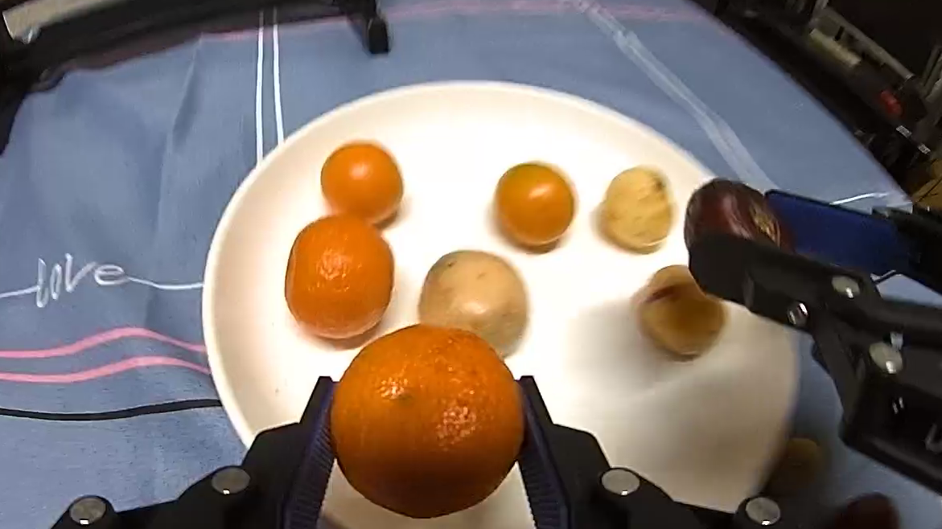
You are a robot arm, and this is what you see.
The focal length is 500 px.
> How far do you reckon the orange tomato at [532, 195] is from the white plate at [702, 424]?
Roughly 12.3 centimetres.
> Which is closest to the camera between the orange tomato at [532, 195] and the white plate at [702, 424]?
The white plate is closer.
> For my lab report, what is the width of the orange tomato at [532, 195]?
Best guess: 3.6 centimetres.
